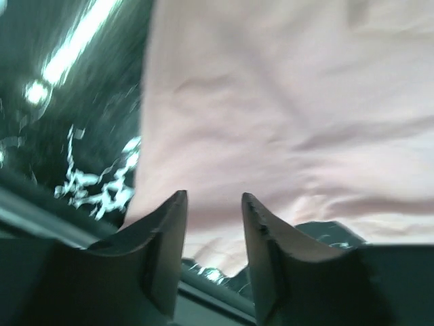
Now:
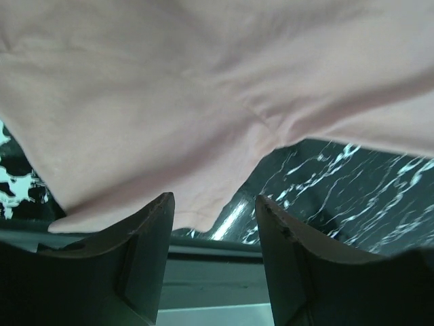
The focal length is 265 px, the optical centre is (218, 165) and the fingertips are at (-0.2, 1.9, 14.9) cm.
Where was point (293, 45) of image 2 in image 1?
[350, 150]
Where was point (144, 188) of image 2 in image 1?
[202, 221]
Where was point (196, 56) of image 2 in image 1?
[287, 135]
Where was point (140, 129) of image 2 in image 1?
[222, 172]
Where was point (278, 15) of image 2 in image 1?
[348, 128]
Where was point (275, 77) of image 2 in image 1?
[330, 167]
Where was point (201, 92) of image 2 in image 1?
[278, 159]
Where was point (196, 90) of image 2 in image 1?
[275, 157]
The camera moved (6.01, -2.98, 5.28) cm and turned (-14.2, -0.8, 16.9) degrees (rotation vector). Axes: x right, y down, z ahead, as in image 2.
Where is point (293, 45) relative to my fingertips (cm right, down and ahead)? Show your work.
Same point in image 1: (350, 150)
Lens distortion: small
Corrected for the turn = (350, 150) rotated by (14.2, 0.8, -16.9) degrees = (343, 40)
Shift in x = 343 - 293 = 50 px
Pixels from centre = 343 - 218 = 125 px
Depth = (focal length * move right - pixels from centre * move ahead) / shift = (265 * 6.01 - 125 * 5.28) / 50 = (1592.65 - 660) / 50 = 932.65 / 50 = 18.7 cm
Right of the camera = (x - centre x) * depth / focal length = (293 - 218) * 18.7 / 265 = 5.3 cm
Down from the camera = (y - centre y) * depth / focal length = (45 - 165) * 18.7 / 265 = -8.5 cm
Offset = (right, down, depth) - fingertips = (5.3, -8.5, 18.7) - (-0.2, 1.9, 14.9) = (5.5, -10.4, 3.8) cm
Would closing now pinch that exact spot? no
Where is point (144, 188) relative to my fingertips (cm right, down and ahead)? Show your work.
Same point in image 1: (202, 221)
Lens distortion: small
Corrected for the turn = (202, 221) rotated by (14.2, 0.8, -16.9) degrees = (213, 157)
Shift in x = 213 - 144 = 69 px
Pixels from centre = 213 - 218 = -5 px
Depth = (focal length * move right - pixels from centre * move ahead) / shift = (265 * 6.01 - (-5) * 5.28) / 69 = (1592.65 - (-26.4)) / 69 = 1619.05 / 69 = 23.5 cm
Right of the camera = (x - centre x) * depth / focal length = (144 - 218) * 23.5 / 265 = -6.6 cm
Down from the camera = (y - centre y) * depth / focal length = (188 - 165) * 23.5 / 265 = 2.0 cm
Offset = (right, down, depth) - fingertips = (-6.6, 2.0, 23.5) - (-0.2, 1.9, 14.9) = (-6.4, 0.1, 8.6) cm
Would closing now pinch that exact spot? no
